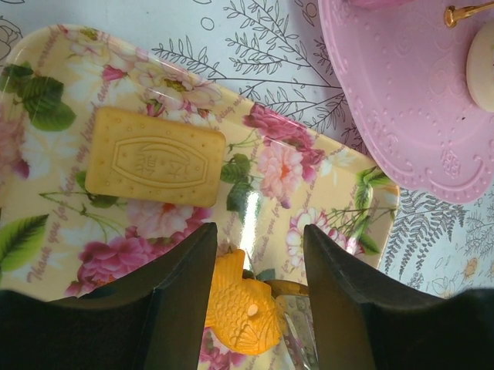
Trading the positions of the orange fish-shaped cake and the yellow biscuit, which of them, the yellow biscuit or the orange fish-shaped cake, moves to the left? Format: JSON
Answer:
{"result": "the orange fish-shaped cake"}
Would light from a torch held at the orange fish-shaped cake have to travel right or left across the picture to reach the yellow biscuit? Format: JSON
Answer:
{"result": "left"}
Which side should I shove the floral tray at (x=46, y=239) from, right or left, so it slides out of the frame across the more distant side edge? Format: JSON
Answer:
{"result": "left"}
